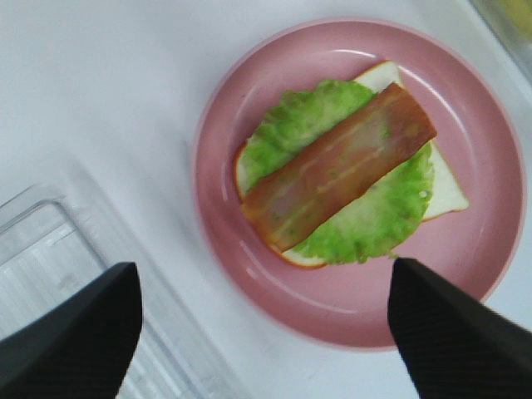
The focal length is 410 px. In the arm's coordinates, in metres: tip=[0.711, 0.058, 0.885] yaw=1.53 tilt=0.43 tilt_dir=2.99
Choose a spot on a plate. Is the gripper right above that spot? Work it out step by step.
Plate: pixel (333, 303)
Going straight down, the gripper lands at: (248, 243)
Offset right in the image ~ 0.058 m
Offset up in the image ~ -0.039 m
Image right, in the arm's axes = (cos(yaw), sin(yaw)) = (cos(1.53), sin(1.53)) = (0.041, 0.999)
Image up, in the arm's axes = (-sin(yaw), cos(yaw)) = (-0.999, 0.041)
Move = offset right * image right + offset up * image up = 0.058 * (0.041, 0.999) + (-0.039) * (-0.999, 0.041) = (0.041, 0.056) m
Goal = tip + move = (0.711, 0.058) + (0.041, 0.056) = (0.752, 0.114) m
Length of the move = sqrt(0.041**2 + 0.056**2) = 0.069 m
Lined up (within 0.02 m)? 0.069 >= 0.02, so no
